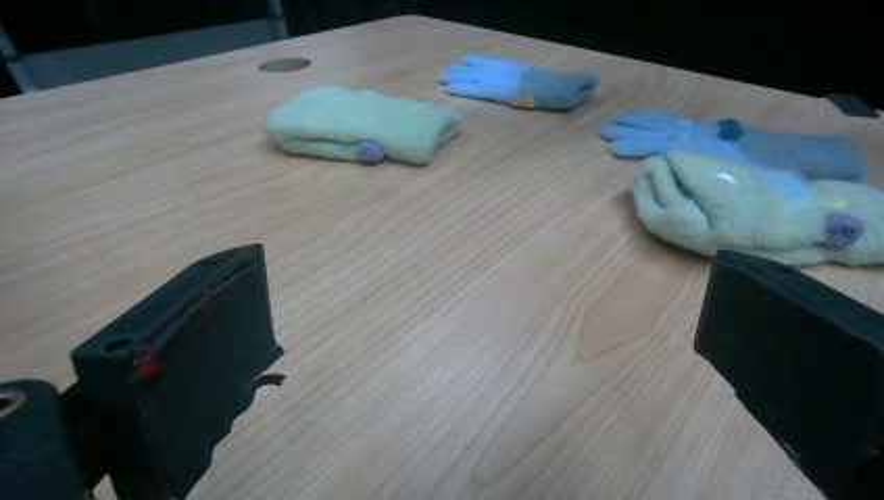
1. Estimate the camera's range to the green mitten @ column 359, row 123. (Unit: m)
0.273 m
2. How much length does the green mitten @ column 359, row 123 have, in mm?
113 mm
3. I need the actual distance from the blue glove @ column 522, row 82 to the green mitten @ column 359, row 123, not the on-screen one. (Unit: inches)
6.1 in
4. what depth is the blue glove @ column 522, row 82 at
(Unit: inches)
14.2 in
